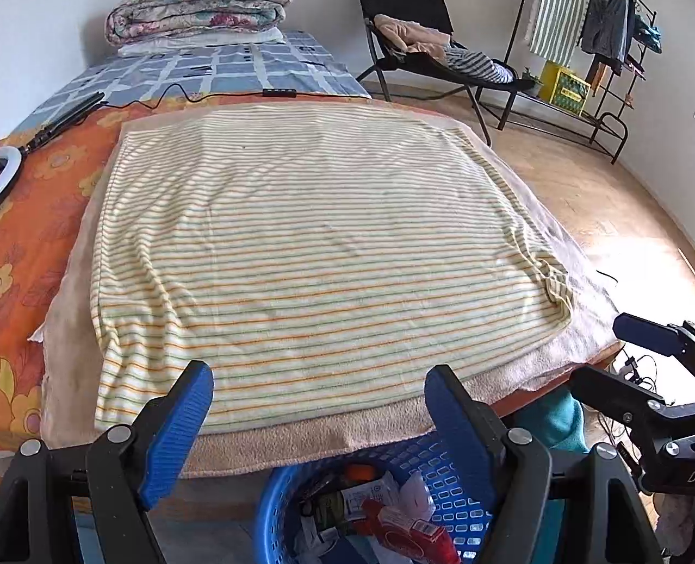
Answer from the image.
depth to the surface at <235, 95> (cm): 56.5
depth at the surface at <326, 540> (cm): 35.7
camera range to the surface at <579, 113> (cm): 169.2
